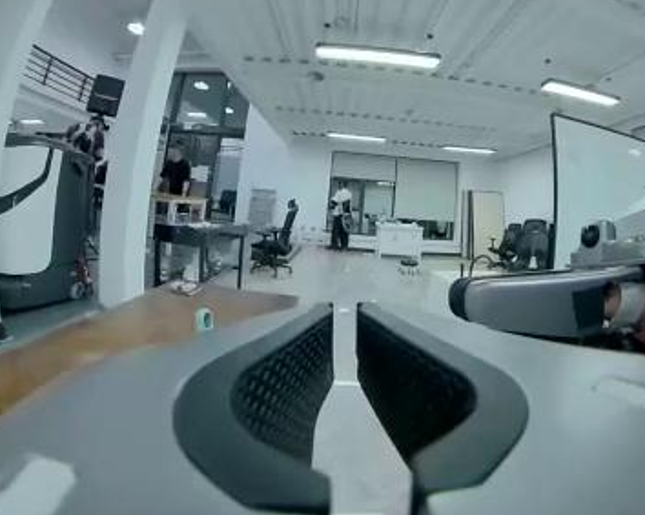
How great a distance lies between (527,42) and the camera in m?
1.656

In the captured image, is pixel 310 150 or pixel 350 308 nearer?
pixel 350 308

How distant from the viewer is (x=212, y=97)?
19.422 feet

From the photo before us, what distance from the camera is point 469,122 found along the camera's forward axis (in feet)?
12.992

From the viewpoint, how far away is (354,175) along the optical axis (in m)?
5.202

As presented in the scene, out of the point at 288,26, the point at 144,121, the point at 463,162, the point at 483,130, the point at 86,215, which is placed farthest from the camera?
the point at 463,162

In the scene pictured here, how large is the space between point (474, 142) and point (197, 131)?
6.232m

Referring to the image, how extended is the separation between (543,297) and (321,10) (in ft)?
8.810

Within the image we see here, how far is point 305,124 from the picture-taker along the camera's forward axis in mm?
4499

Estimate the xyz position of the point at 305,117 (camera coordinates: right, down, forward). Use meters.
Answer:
(-0.341, -2.471, 4.428)

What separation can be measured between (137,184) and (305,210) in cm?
411.4

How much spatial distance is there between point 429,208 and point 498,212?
194.9 cm

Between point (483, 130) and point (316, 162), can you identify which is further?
point (316, 162)

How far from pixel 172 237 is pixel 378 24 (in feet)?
8.706

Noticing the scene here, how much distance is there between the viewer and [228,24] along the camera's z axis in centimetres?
201.6

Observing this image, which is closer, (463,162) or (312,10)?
(312,10)

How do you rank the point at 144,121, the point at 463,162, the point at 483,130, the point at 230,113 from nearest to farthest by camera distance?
1. the point at 144,121
2. the point at 483,130
3. the point at 463,162
4. the point at 230,113

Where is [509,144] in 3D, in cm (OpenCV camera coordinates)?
(339.2, -184.7, 399.8)

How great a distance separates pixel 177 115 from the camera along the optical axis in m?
6.017

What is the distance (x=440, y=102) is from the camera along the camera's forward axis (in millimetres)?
3344

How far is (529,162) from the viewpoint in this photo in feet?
14.173

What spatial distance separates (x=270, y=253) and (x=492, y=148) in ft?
13.976

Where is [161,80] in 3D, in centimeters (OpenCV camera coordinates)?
(-116.5, -114.2, 148.8)
